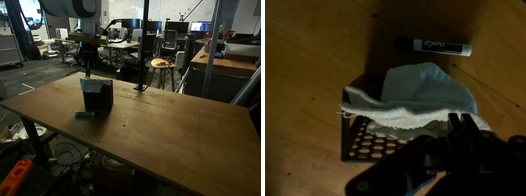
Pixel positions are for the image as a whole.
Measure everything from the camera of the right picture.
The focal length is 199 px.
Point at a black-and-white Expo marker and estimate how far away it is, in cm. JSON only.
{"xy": [442, 47], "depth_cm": 30.8}
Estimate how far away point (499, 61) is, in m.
0.344
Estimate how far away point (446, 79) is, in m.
0.219
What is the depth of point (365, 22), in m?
0.302
